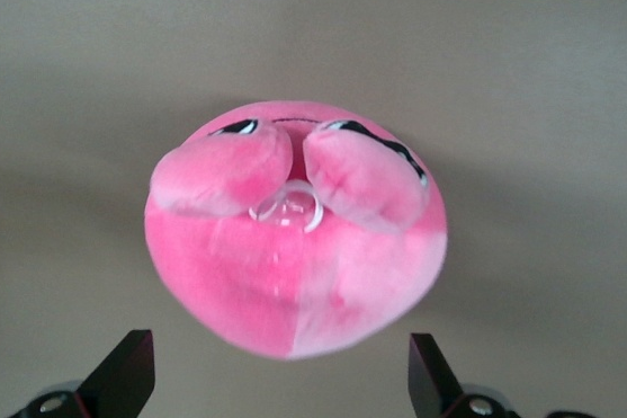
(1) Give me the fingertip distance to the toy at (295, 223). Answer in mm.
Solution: 53mm
